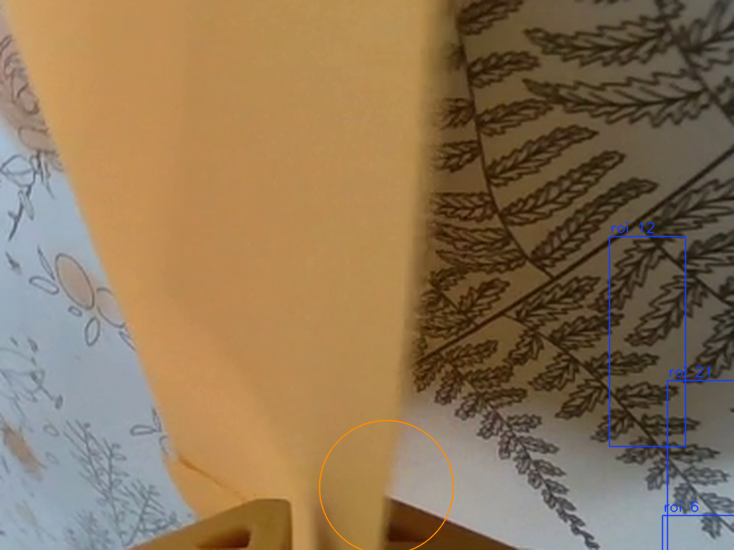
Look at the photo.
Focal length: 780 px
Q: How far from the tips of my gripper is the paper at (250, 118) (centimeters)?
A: 5 centimeters
